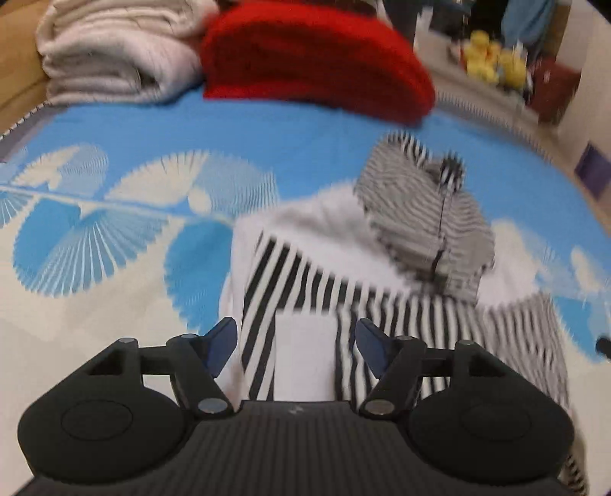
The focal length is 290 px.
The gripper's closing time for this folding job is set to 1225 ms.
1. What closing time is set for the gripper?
The gripper's closing time is set to 1225 ms.
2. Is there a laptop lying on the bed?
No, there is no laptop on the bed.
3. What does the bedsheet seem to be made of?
Woven fabric
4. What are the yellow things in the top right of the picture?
Yellow toys
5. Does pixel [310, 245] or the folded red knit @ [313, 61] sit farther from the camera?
the folded red knit @ [313, 61]
